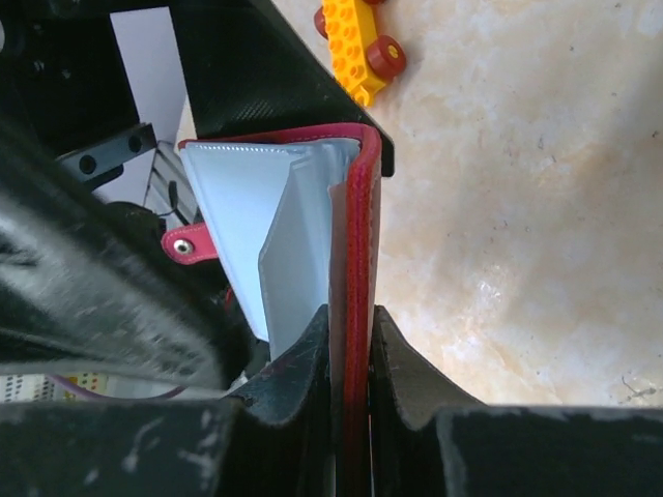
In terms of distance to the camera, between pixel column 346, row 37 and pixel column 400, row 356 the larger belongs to pixel column 346, row 37.
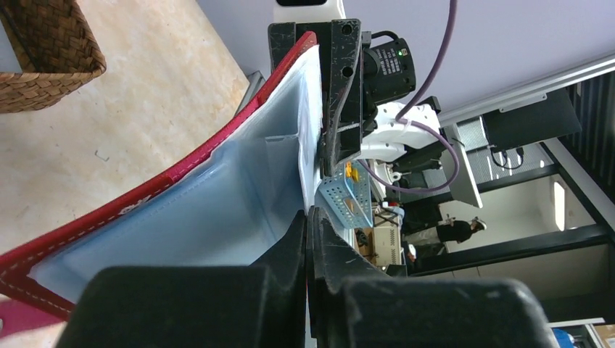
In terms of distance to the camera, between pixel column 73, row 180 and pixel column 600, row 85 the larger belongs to pixel column 600, row 85.
